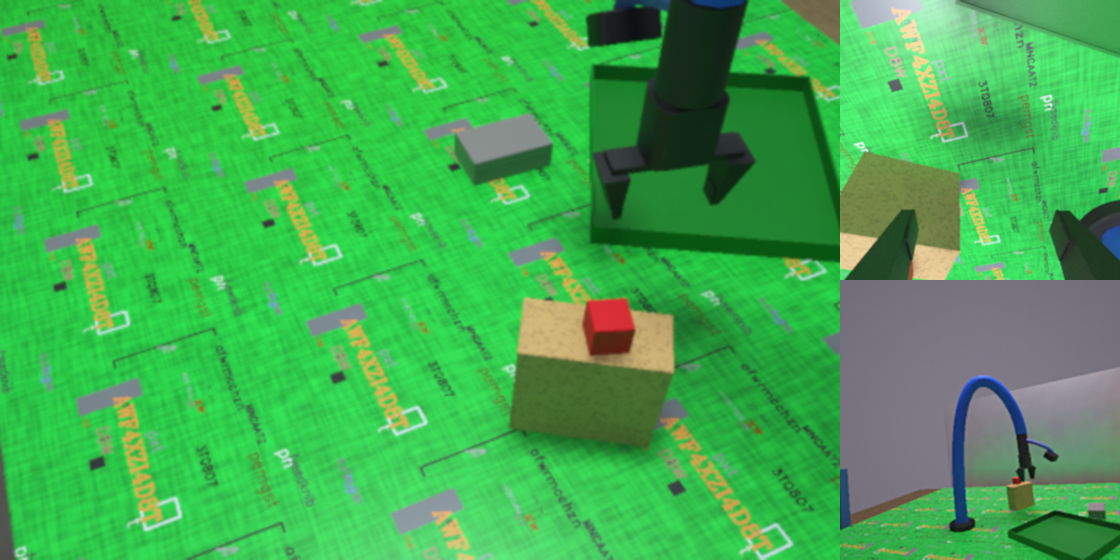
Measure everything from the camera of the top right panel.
Estimate the camera's range to the spot at pixel [1016, 157]. Measure in centimetres. No need to be exact. Tell me briefly.
Estimated at 24 centimeters.
What's the as-the-crow-flies distance from the spot at pixel [913, 192] to the box at [882, 201] (centimetres)? No need to be exact. Tell me briefly.
Looks like 3 centimeters.
Find the depth of the box at [882, 201]. Measure in centimetres. No need to be exact. Answer in a sentence.
It's about 18 centimeters away.
What's the z-distance of the spot at pixel [1067, 173] from the camera (centimetres)? No need to be exact. Answer in a sentence.
It's 26 centimeters away.
